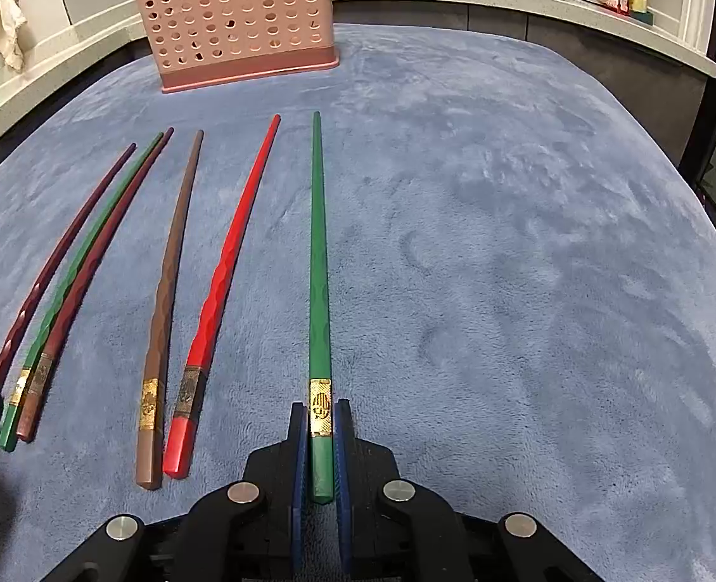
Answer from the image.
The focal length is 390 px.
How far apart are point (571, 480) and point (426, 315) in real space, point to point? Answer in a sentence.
It comes to 0.080 m.
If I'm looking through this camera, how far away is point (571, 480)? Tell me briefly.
Depth: 0.104 m.
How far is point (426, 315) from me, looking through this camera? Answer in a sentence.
Its depth is about 0.147 m.
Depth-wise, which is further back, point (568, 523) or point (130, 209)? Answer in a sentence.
That would be point (130, 209).
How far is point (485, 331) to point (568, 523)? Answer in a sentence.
I'd say 0.076 m.
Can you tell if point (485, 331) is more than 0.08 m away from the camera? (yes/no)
Yes
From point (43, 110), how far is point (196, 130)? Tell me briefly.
approx 0.422 m
